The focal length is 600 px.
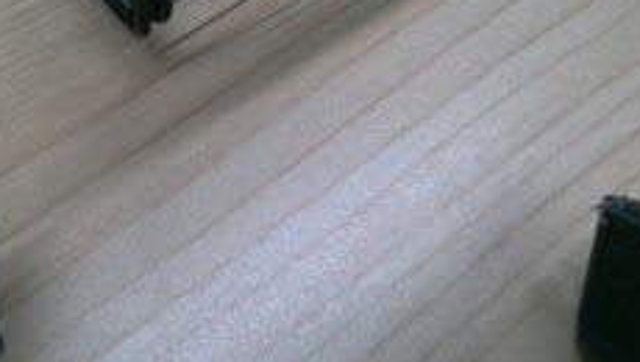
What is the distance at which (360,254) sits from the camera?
0.106 meters

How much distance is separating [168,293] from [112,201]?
2.0 centimetres

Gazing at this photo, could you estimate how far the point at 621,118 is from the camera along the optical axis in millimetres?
126

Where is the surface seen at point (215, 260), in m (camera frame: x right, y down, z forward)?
(-0.018, 0.014, 0.101)

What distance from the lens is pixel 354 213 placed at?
109mm

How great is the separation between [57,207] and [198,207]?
0.083 feet

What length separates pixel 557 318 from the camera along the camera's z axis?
4.18 inches

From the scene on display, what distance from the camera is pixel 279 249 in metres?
0.104

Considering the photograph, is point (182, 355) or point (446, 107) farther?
point (446, 107)

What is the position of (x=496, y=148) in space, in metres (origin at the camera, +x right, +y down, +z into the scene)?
(0.032, -0.006, 0.120)

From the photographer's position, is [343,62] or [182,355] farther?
[343,62]

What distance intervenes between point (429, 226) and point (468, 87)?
0.105 feet

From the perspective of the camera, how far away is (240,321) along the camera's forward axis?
0.098 meters

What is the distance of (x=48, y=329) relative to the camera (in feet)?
0.302

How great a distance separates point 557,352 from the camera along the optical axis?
10.4cm

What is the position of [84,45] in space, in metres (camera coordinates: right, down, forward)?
(-0.048, -0.028, 0.118)

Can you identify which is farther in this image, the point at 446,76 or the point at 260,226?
the point at 446,76

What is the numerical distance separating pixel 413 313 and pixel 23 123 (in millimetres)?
79

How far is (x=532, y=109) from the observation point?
0.125m

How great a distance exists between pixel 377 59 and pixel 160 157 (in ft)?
0.159

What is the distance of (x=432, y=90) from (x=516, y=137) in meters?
0.018
